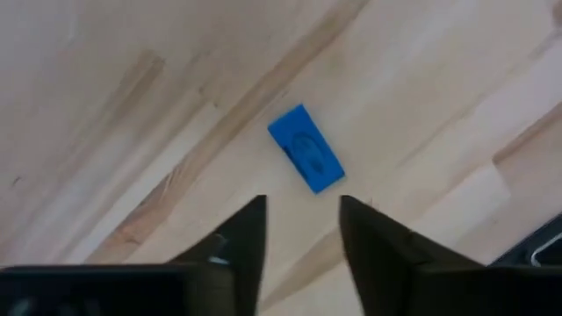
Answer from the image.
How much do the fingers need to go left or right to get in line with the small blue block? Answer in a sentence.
The TCP must translate sideways to align with the small blue block, by 5 millimetres left.
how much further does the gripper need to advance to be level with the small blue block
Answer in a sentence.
The axial distance from the jaws to the small blue block is 34 millimetres.
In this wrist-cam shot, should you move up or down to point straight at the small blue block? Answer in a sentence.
In the wrist camera image, pointing straight at the small blue block requires the gripper to move up.
